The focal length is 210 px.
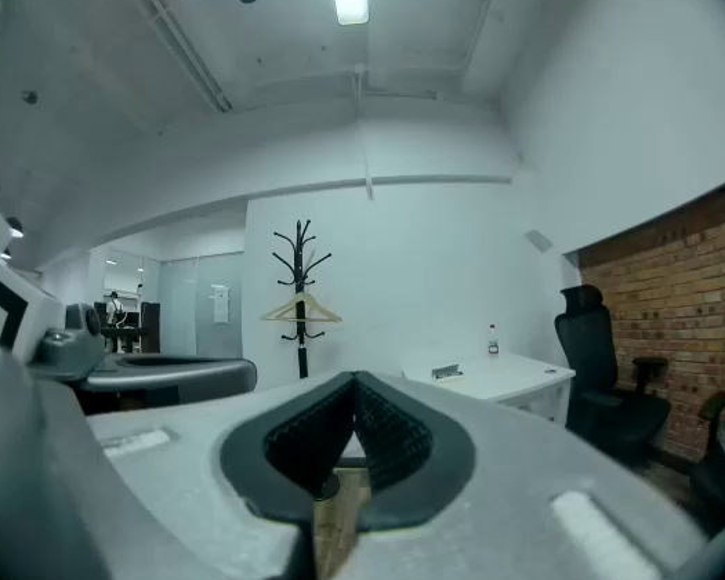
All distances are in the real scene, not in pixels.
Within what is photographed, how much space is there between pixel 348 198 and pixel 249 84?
1.764m

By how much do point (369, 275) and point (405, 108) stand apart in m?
1.711

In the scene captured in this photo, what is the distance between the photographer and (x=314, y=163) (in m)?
1.553

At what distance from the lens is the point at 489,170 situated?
1473 millimetres

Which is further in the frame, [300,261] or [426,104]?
[426,104]

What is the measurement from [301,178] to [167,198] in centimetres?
160.8

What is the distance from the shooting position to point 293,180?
5.061ft

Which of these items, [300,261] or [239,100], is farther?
[239,100]

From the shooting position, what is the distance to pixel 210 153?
1629 millimetres

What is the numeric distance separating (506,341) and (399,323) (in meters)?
0.820

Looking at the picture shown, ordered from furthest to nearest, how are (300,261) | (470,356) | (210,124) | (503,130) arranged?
(210,124) > (503,130) > (470,356) > (300,261)

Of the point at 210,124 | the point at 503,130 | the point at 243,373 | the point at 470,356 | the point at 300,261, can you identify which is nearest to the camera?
the point at 243,373

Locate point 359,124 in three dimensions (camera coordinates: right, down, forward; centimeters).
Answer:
(-1.6, -152.2, 158.0)

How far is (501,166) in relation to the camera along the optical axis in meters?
1.471

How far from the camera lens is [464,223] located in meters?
1.501

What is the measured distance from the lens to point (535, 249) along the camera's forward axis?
144.7 cm

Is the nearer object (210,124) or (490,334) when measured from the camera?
(490,334)

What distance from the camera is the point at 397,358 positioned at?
141.9 centimetres

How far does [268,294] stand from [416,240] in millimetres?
1194

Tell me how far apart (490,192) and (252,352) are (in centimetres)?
235.8

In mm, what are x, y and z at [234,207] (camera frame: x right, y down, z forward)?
(-1227, -760, 1686)

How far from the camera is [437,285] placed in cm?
146.1

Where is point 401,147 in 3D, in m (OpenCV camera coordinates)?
(0.345, -1.222, 1.534)
